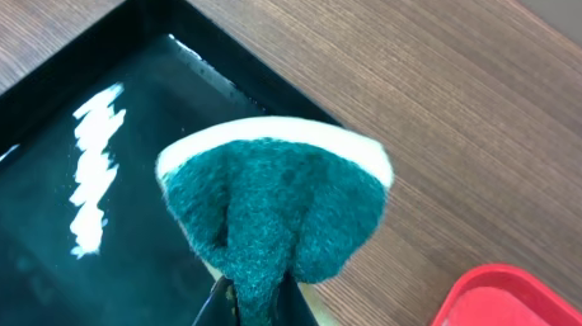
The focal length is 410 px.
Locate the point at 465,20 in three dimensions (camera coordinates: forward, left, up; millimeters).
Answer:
(389, -160, 132)

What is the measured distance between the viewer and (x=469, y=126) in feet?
1.147

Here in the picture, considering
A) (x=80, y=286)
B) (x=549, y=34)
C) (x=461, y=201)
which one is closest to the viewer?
(x=80, y=286)

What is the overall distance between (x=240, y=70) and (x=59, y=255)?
0.556 ft

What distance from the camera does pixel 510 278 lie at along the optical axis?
0.970 feet

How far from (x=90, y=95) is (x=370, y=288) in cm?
23.4

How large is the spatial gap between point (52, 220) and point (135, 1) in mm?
154

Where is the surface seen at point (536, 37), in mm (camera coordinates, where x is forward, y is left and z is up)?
(403, -231, 119)

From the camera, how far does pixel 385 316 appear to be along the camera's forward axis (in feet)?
0.922

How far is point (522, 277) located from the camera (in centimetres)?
29.5

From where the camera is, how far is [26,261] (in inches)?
9.27

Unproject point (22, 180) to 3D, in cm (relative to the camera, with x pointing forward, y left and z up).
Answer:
(24.9, 17.1, -1.2)

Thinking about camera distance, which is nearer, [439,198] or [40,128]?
[40,128]

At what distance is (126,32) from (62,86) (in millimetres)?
58

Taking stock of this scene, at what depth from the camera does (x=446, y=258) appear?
306 mm

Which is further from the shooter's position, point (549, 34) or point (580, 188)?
point (549, 34)

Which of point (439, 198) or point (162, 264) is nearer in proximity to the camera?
point (162, 264)

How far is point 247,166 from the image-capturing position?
0.261ft

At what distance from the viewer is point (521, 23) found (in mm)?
405

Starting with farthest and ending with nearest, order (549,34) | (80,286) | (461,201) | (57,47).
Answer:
(549,34) → (461,201) → (57,47) → (80,286)

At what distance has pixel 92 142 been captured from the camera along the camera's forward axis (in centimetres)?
26.8

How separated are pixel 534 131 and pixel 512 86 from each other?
1.70 inches

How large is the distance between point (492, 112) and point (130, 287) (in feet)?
1.031
